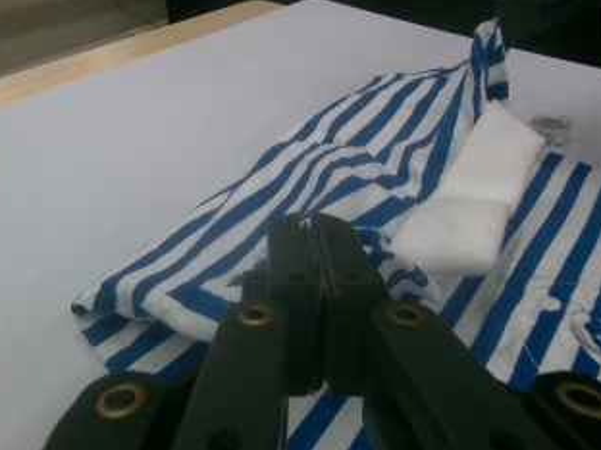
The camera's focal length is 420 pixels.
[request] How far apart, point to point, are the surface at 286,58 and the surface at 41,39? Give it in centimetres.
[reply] 124.7 cm.
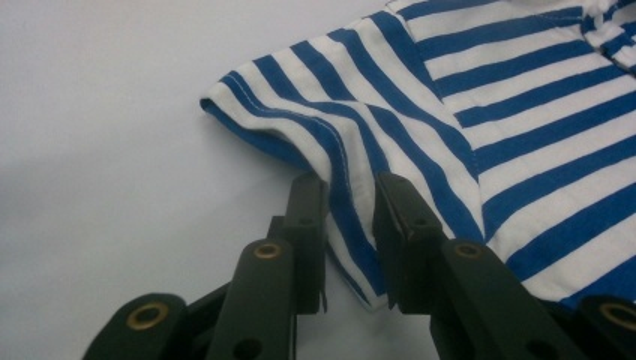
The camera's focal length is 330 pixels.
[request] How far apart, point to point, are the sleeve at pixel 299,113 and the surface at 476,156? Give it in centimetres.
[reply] 6.5 cm.
